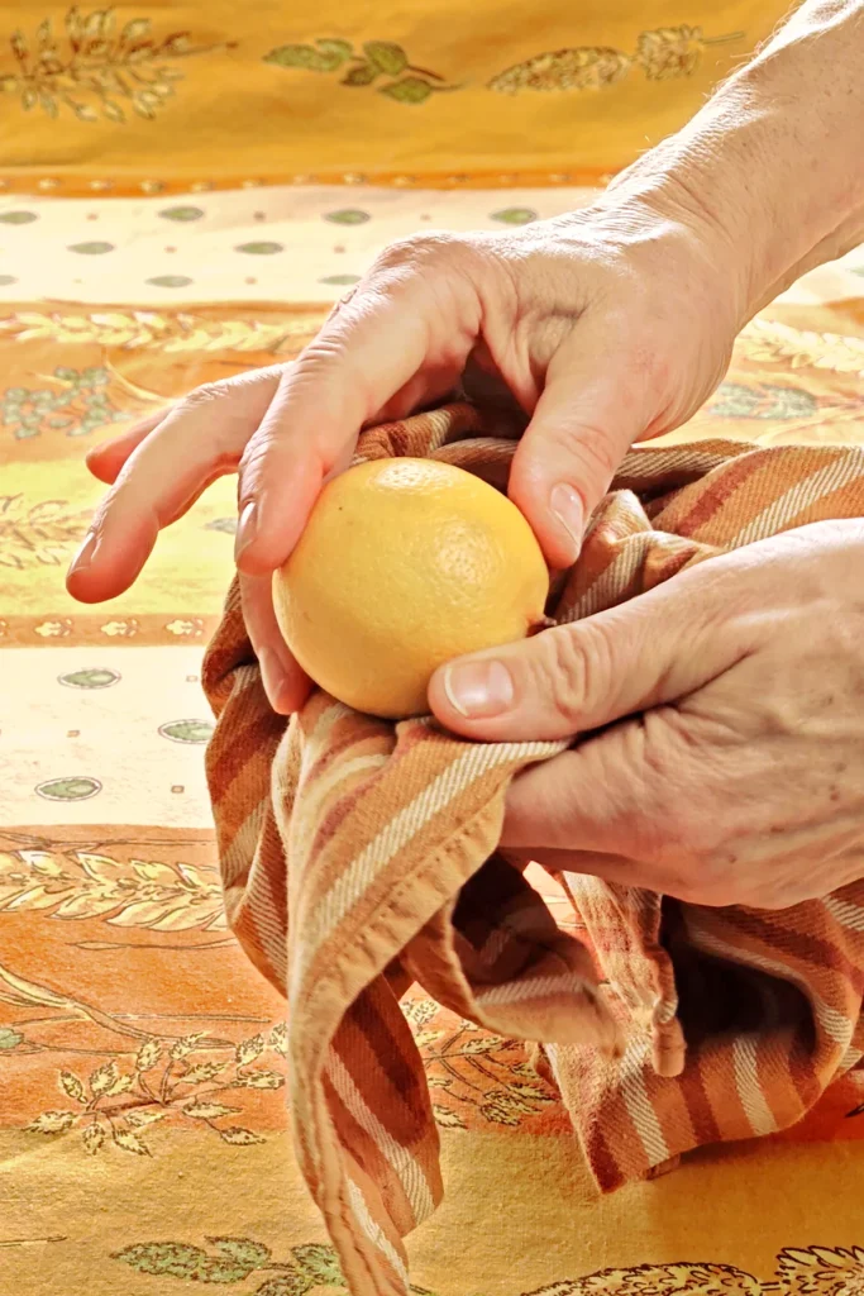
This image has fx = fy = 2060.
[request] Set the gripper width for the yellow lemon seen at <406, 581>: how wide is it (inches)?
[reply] 2.4 in
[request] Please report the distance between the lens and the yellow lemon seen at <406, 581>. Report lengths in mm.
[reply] 474 mm
